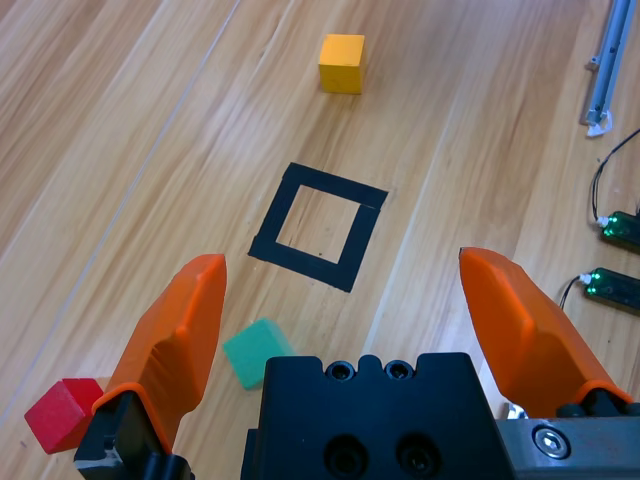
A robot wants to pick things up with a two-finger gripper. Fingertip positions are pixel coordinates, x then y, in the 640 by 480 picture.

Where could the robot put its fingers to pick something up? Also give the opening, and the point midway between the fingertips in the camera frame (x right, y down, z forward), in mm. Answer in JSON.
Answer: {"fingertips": [[315, 70], [375, 74]], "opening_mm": 63, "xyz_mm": [27, -177, 406]}

